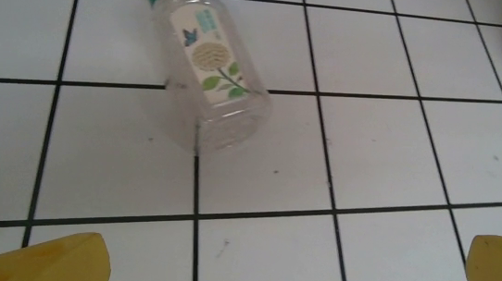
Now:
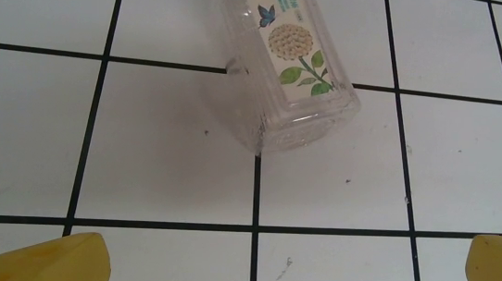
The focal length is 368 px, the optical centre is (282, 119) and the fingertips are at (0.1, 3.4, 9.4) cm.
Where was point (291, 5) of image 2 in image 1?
[211, 27]
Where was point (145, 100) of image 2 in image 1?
[95, 116]
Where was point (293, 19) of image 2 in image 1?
[212, 39]
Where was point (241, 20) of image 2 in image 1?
[170, 42]
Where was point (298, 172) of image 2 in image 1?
[232, 167]
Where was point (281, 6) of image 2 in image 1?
[202, 28]
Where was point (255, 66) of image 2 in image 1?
[182, 78]
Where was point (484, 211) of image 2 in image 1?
[397, 188]
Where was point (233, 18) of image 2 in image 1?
[166, 42]
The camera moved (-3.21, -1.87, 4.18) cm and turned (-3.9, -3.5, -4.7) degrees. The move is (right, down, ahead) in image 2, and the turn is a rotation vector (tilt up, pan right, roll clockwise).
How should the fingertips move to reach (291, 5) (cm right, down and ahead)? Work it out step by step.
Match in image 1: (211, 27)
Lens distortion: small
Corrected for the turn = (211, 27) rotated by (3.9, 3.5, 4.7) degrees = (242, -4)
Disparity in x = 242 - 291 = -49 px
Pixels from centre = 242 - 282 = -40 px
Depth = (focal length * move right - pixels from centre * move ahead) / disparity = (368 * (-3.21) - (-40) * 4.18) / (-49) = (-1181.28 - (-167.2)) / (-49) = -1014.08 / (-49) = 20.7 cm
Right of the camera = (x - centre x) * depth / focal length = (291 - 282) * 20.7 / 368 = 0.5 cm
Down from the camera = (y - centre y) * depth / focal length = (5 - 119) * 20.7 / 368 = -6.4 cm
From the fingertips = (right, down, depth) - fingertips = (0.5, -6.4, 20.7) - (0.1, 3.4, 9.4) = (0.4, -9.8, 11.3) cm
If I closed now, would that point be between the fingertips? no
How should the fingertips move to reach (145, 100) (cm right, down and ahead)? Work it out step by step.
Match in image 1: (95, 116)
Lens distortion: small
Corrected for the turn = (95, 116) rotated by (3.9, 3.5, 4.7) degrees = (124, 77)
Disparity in y = 77 - 100 = -23 px
Pixels from centre = 77 - 119 = -42 px
Depth = (focal length * move down - pixels from centre * move ahead) / disparity = (368 * (-1.87) - (-42) * 4.18) / (-23) = (-688.16 - (-175.56)) / (-23) = -512.6 / (-23) = 22.3 cm
Right of the camera = (x - centre x) * depth / focal length = (145 - 282) * 22.3 / 368 = -8.3 cm
Down from the camera = (y - centre y) * depth / focal length = (100 - 119) * 22.3 / 368 = -1.2 cm
From the fingertips = (right, down, depth) - fingertips = (-8.3, -1.2, 22.3) - (0.1, 3.4, 9.4) = (-8.4, -4.6, 12.9) cm
If I closed now, would that point be between the fingertips? no
